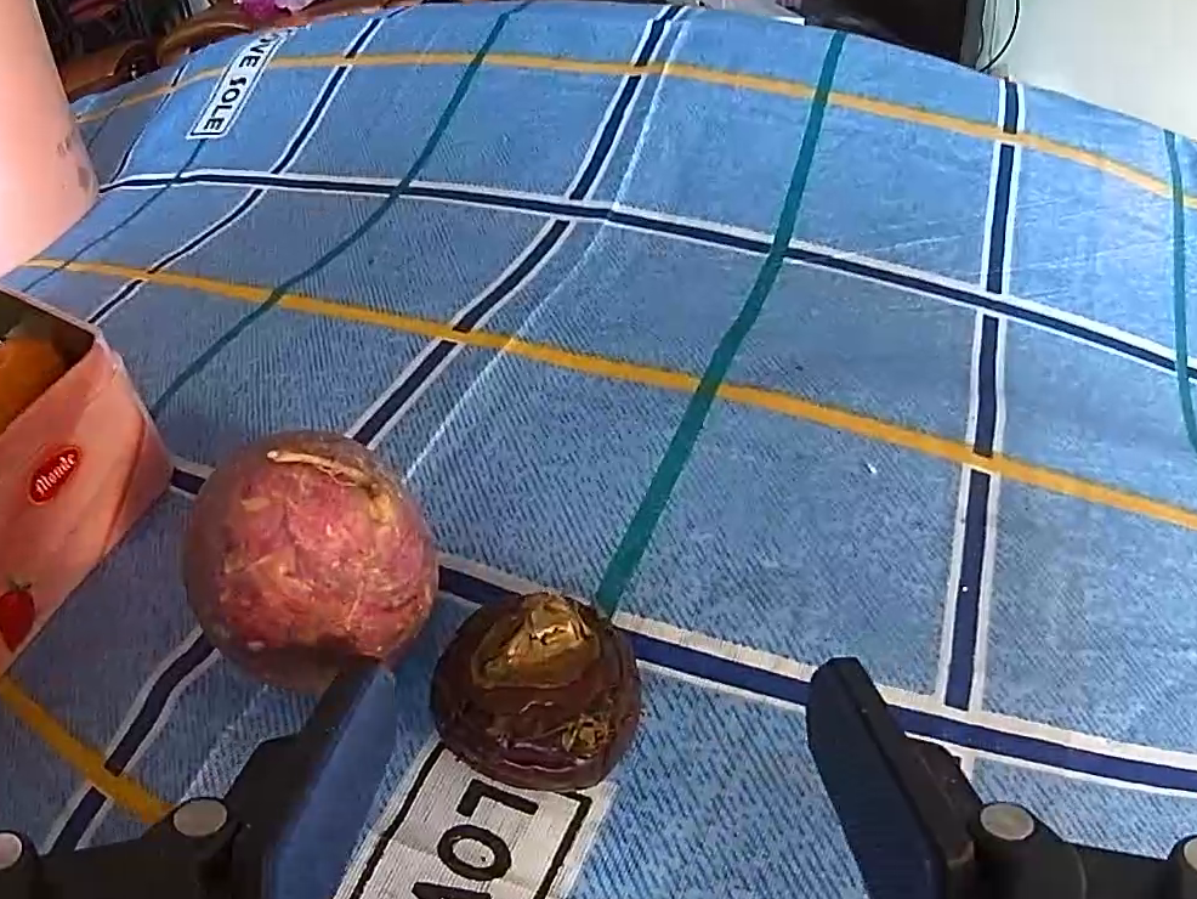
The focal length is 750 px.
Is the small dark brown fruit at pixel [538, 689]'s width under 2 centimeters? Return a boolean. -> False
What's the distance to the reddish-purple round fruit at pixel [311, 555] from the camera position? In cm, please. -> 11.7 centimeters
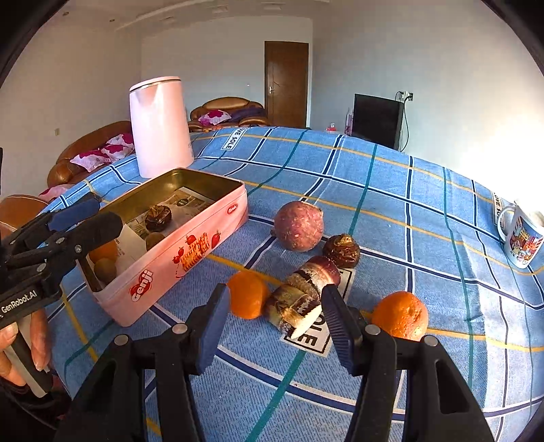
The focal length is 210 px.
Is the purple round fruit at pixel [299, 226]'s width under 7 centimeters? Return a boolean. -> True
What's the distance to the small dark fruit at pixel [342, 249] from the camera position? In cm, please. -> 18.7 centimeters
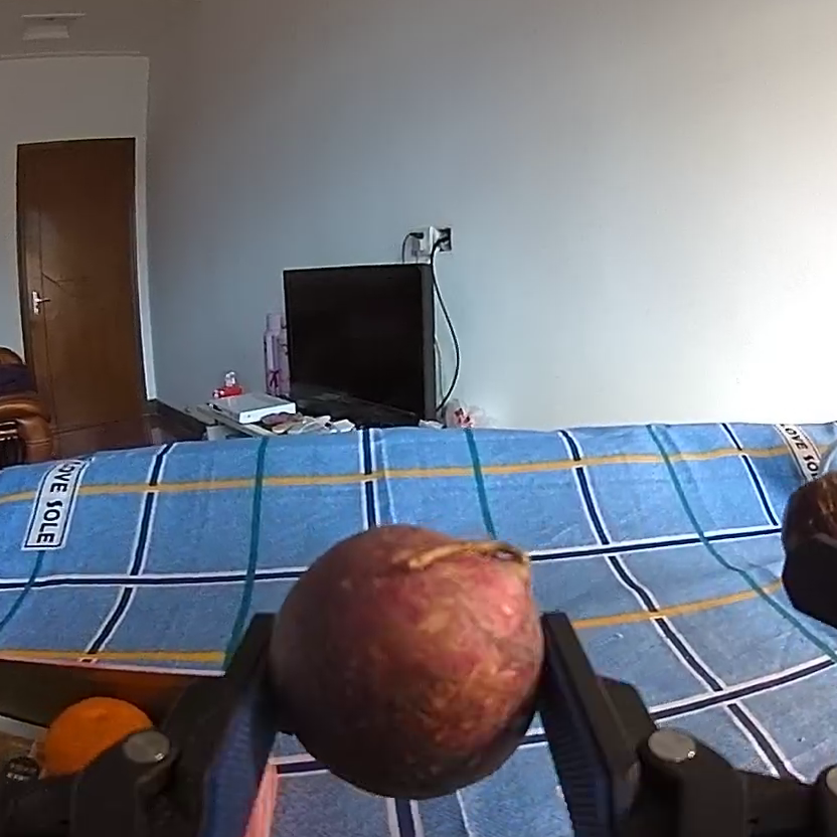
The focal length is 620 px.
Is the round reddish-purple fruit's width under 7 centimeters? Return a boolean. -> True
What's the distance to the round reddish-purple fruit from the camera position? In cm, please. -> 8.4 centimeters
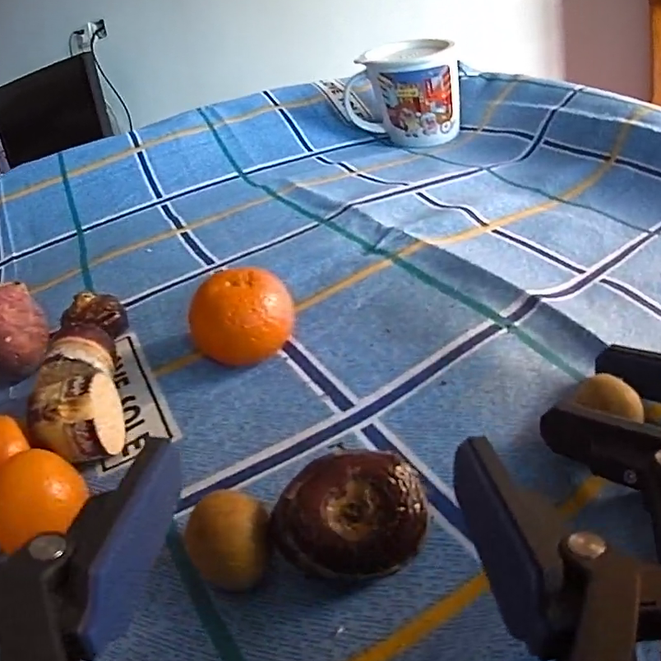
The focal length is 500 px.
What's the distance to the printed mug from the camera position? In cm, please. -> 42.9 centimeters
